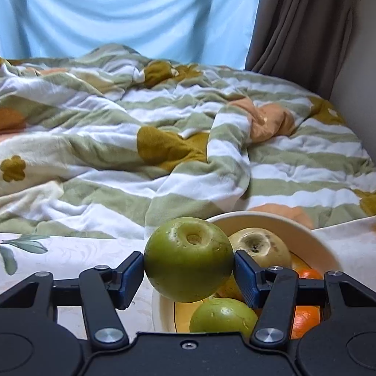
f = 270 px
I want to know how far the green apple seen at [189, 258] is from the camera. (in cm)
around 12.5cm

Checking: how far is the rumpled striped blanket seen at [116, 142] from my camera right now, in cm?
around 57.4cm

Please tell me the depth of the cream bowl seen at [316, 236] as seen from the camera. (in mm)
around 253mm

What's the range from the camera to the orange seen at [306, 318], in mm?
around 178mm

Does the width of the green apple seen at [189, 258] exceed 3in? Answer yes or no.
no

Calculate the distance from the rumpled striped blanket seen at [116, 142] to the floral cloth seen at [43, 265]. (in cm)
around 39.3cm

